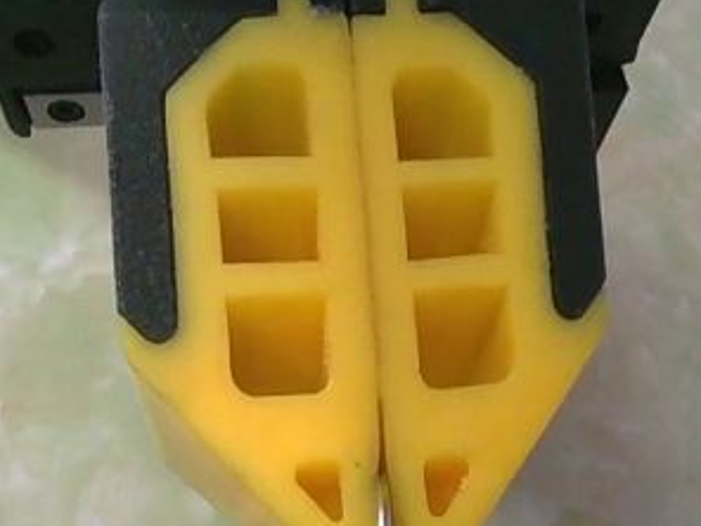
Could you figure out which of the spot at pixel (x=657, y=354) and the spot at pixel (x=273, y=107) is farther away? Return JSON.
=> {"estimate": "spot at pixel (x=657, y=354)"}
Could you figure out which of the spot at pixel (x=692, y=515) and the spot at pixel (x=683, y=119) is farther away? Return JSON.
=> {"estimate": "spot at pixel (x=683, y=119)"}
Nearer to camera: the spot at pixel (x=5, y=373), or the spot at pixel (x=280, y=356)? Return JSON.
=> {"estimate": "spot at pixel (x=280, y=356)"}
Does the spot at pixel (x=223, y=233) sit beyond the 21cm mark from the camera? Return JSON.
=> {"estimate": false}
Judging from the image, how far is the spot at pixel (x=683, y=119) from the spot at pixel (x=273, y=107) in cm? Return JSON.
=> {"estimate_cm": 41.1}
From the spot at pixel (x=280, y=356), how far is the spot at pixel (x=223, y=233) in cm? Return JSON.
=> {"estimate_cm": 1.4}
